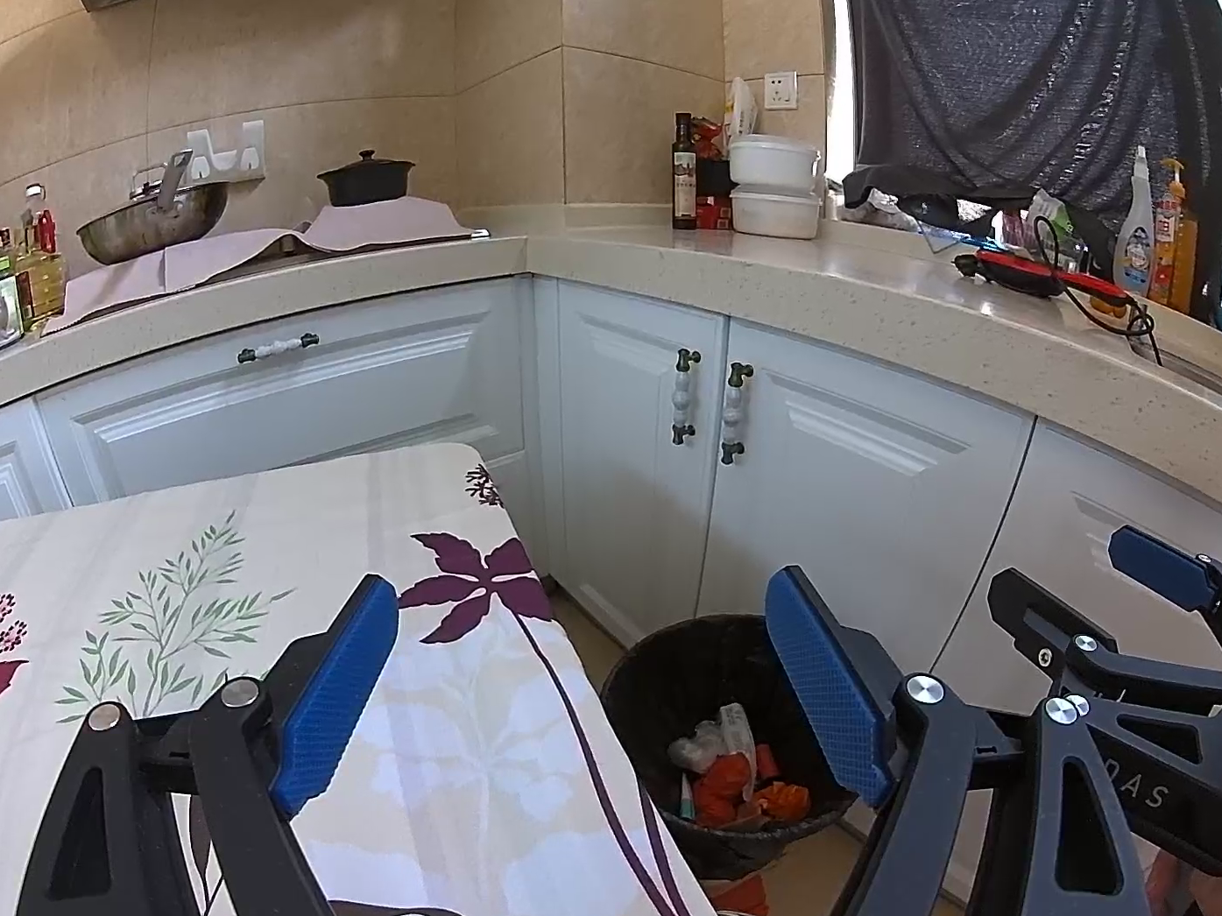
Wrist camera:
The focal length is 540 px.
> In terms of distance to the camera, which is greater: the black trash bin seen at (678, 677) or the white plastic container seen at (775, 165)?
The white plastic container.
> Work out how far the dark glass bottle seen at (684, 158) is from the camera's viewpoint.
Approx. 91cm.
